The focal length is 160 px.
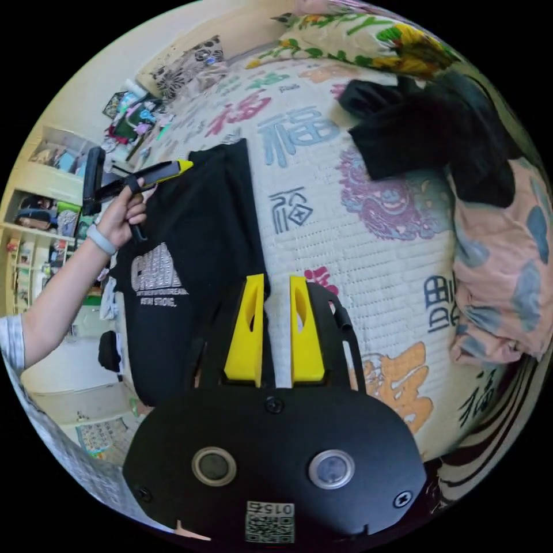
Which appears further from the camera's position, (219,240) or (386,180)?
(219,240)

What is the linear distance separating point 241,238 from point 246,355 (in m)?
0.19

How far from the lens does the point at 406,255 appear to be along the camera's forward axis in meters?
0.14

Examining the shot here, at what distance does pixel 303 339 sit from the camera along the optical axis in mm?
73

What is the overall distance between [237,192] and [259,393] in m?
0.26

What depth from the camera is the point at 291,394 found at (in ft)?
0.16

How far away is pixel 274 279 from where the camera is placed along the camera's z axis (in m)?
0.20

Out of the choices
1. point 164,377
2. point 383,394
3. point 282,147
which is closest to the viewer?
point 383,394

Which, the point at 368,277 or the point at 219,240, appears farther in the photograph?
the point at 219,240

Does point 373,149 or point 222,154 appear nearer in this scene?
point 373,149

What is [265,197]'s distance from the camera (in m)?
0.21

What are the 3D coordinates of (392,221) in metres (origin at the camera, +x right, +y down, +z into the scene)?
(0.133, -0.070, 0.151)

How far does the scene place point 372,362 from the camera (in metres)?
0.15

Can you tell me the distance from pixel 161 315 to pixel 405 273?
17.16 inches

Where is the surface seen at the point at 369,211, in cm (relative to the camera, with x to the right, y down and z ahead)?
(10.8, -8.2, 16.1)

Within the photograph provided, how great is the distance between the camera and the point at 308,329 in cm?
7.7

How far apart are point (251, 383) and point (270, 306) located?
0.471 feet

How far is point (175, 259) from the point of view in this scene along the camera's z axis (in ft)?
0.92

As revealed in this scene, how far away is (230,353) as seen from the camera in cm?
6.7

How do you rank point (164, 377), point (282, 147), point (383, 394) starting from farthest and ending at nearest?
point (164, 377) > point (282, 147) > point (383, 394)

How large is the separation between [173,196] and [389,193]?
0.43 metres

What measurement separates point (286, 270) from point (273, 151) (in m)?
0.20

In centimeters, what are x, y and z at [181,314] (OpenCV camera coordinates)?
(-17.9, 6.1, 26.6)
